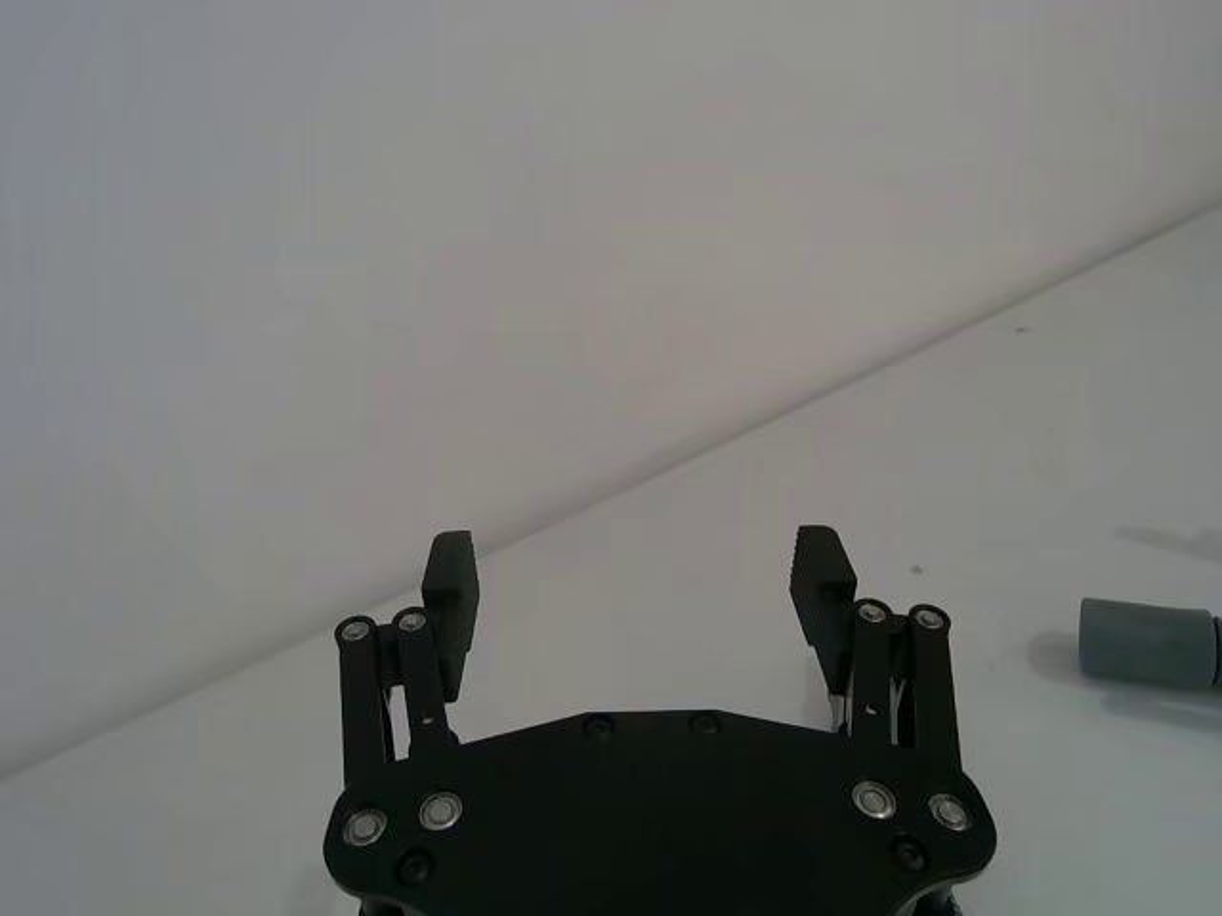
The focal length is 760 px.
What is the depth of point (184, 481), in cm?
36.5
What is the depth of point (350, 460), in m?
0.396
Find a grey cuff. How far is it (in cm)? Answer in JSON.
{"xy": [1146, 644], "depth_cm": 24.8}
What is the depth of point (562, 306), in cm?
40.9
